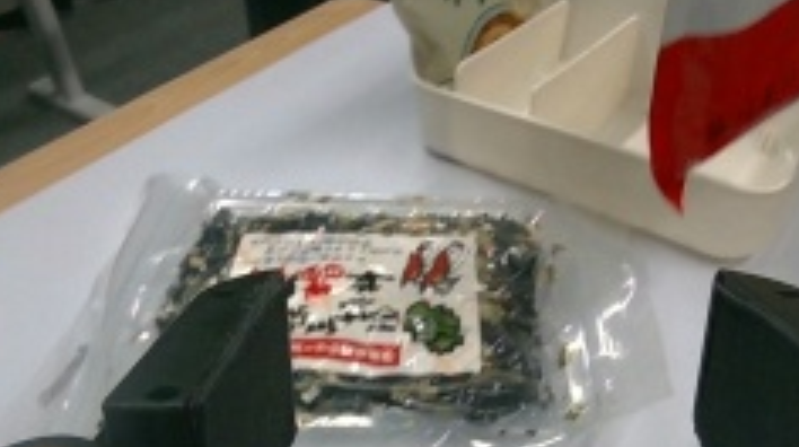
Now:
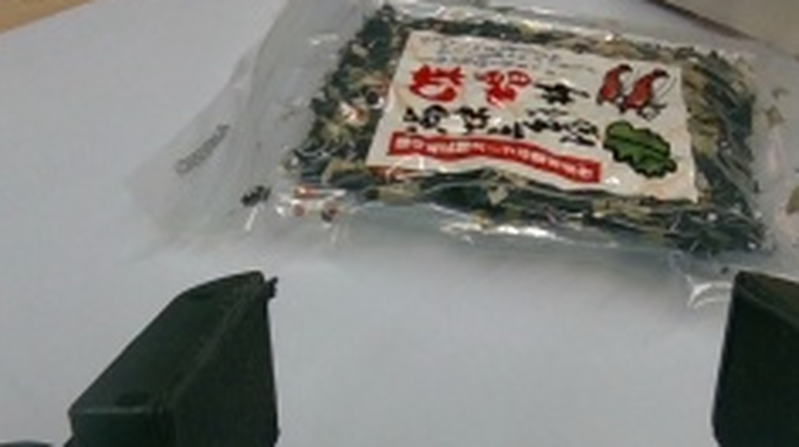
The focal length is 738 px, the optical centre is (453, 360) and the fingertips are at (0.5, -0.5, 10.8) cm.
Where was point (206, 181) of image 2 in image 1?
[66, 410]
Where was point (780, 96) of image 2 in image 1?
[557, 253]
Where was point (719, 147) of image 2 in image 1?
[505, 311]
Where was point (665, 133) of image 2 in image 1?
[457, 307]
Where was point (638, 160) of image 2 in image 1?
[432, 339]
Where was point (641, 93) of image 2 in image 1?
[439, 268]
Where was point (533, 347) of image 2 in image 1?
out of view
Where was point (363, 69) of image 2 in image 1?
[201, 280]
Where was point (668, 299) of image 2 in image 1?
out of view
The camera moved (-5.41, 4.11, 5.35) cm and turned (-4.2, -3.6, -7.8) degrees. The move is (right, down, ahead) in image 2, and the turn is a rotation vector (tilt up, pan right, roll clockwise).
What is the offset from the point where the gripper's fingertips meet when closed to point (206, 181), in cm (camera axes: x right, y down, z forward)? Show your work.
In image 1: (66, 410)
Lens distortion: small
With the camera's turn undone = (66, 410) rotated by (4.2, 3.6, 7.8) degrees = (124, 307)
Shift in y = 307 − 181 = 126 px
Pixels from centre = 307 − 360 = -53 px
Depth = (focal length × move down − pixels from centre × move ahead) ÷ shift = (738 × 4.11 − (-53) × 5.35) ÷ 126 = (3033.18 − (-283.55)) ÷ 126 = 3316.73 ÷ 126 = 26.3 cm
Right of the camera = (x − centre x) × depth ÷ focal length = (206 − 453) × 26.3 ÷ 738 = -8.8 cm
Down from the camera = (y − centre y) × depth ÷ focal length = (181 − 360) × 26.3 ÷ 738 = -6.4 cm
From the fingertips = (right, down, depth) − fingertips = (-8.8, -6.4, 26.3) − (0.5, -0.5, 10.8) = (-9.3, -5.9, 15.5) cm
Would the fingertips close on that exact spot? no
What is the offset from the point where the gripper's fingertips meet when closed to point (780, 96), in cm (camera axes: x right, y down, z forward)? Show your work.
In image 1: (557, 253)
Lens distortion: small
With the camera's turn undone = (557, 253) rotated by (4.2, 3.6, 7.8) degrees = (624, 214)
Shift in x = 624 − 780 = -156 px
Pixels from centre = 624 − 453 = 171 px
Depth = (focal length × move right − pixels from centre × move ahead) ÷ shift = (738 × (-5.41) − 171 × 5.35) ÷ (-156) = (-3992.58 − 914.85) ÷ (-156) = -4907.43 ÷ (-156) = 31.5 cm
Right of the camera = (x − centre x) × depth ÷ focal length = (780 − 453) × 31.5 ÷ 738 = 14.0 cm
Down from the camera = (y − centre y) × depth ÷ focal length = (96 − 360) × 31.5 ÷ 738 = -11.3 cm
From the fingertips = (right, down, depth) − fingertips = (14.0, -11.3, 31.5) − (0.5, -0.5, 10.8) = (13.5, -10.8, 20.7) cm
Would the fingertips close on that exact spot? no
